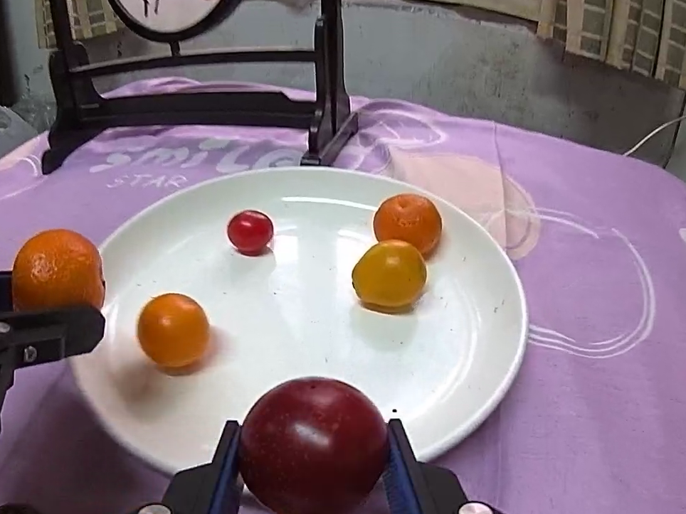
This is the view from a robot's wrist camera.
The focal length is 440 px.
Operator: I'm wondering whether the dark red tomato at x=312, y=440 is less wide than 0.017 meters. Yes or no?
Robot: no
Operator: Compute the depth of the dark red tomato at x=312, y=440 in camera coordinates. Tell me briefly.
Robot: Looks like 0.100 meters.
Operator: So how far away from us is the white plate in this picture? Tell me briefly.
Robot: Depth: 0.218 meters.
